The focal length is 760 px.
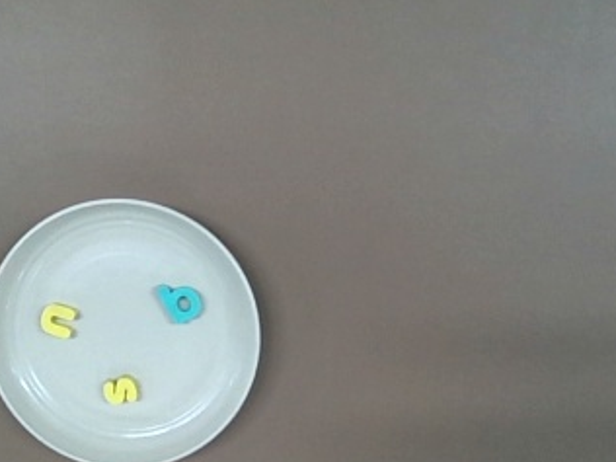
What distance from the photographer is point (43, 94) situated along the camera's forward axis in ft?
1.733

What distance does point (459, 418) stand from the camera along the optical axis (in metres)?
0.572

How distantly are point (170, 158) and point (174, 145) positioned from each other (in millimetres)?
10

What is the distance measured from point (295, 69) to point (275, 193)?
8.8 centimetres

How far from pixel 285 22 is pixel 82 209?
19.2cm

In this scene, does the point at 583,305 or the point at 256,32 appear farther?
the point at 583,305

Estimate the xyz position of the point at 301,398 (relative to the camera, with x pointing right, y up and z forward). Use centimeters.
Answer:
(-0.6, -12.6, 56.1)

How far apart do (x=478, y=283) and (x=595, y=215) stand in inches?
3.71

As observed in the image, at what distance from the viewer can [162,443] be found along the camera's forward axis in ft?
1.783

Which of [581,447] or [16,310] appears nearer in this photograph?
[16,310]

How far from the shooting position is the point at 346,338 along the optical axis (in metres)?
0.560

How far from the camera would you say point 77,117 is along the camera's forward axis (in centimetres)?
53.1

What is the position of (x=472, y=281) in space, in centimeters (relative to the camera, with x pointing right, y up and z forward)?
(11.7, -3.8, 56.4)

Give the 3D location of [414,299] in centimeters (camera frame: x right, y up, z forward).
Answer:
(7.6, -5.1, 56.2)

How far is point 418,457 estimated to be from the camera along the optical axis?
572 mm

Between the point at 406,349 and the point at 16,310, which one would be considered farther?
the point at 406,349

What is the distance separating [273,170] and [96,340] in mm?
180

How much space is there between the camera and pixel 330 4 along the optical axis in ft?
1.770

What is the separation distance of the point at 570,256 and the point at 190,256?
27.3cm

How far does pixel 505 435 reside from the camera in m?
0.576

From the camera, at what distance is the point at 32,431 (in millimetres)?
527
